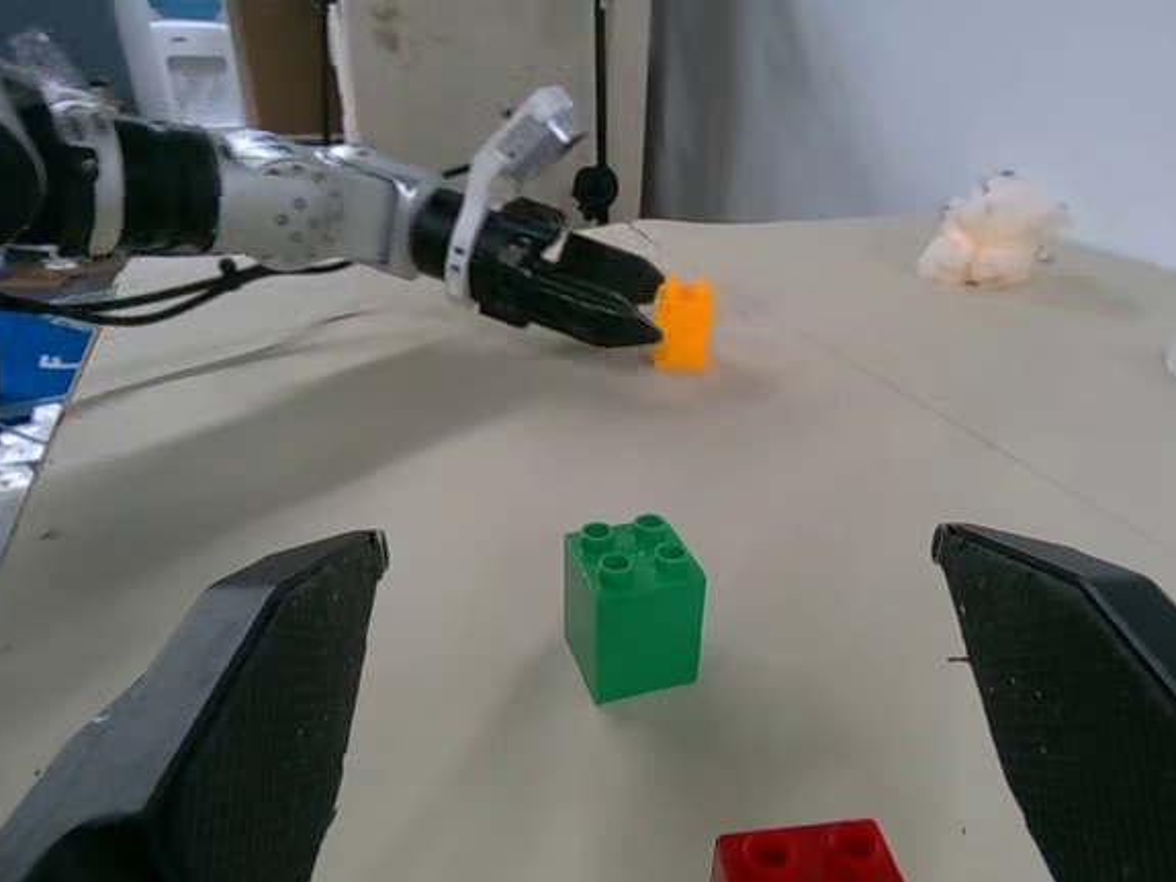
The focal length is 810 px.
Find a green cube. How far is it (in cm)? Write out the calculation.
Pixel: (635, 584)
Edges: (623, 524), (648, 690)
Size in pixels = sqrt((648 - 623)**2 + (690 - 524)**2) = 168 px
Actual size ~ 4.8 cm
Distance from the camera = focal length * actual size / size in pixels = 810 * 4.8 / 168 = 23.1 cm
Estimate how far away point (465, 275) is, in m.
0.420
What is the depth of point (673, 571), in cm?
21.7
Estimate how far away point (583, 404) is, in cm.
39.8
